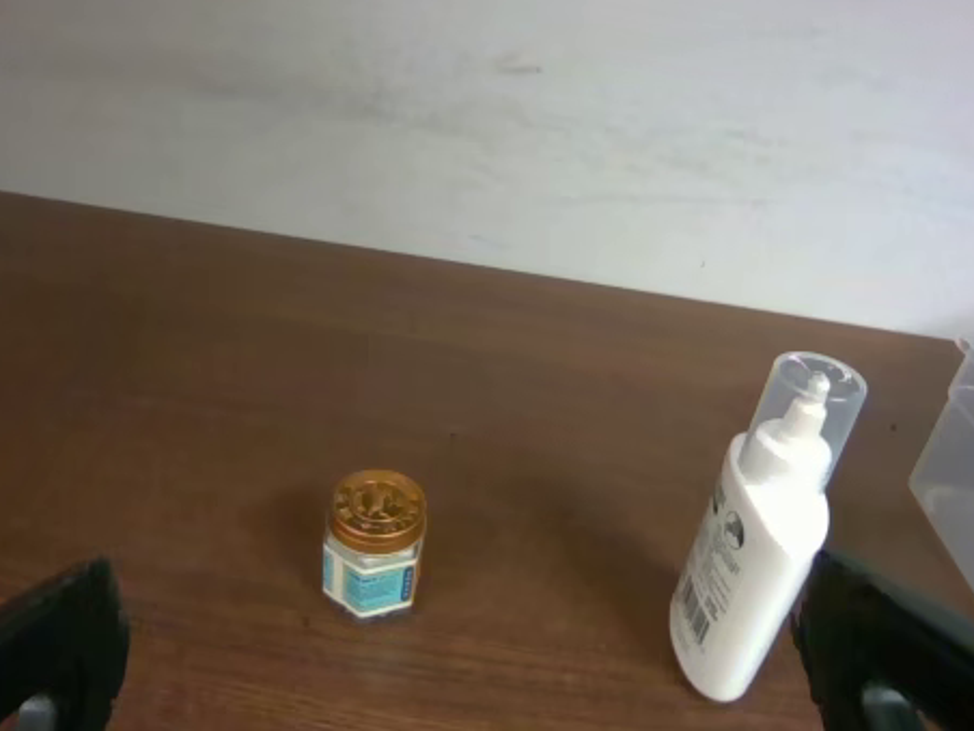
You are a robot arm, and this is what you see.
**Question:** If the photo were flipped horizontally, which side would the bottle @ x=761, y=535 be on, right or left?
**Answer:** Left

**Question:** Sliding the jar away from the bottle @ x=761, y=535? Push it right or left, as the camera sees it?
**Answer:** Left

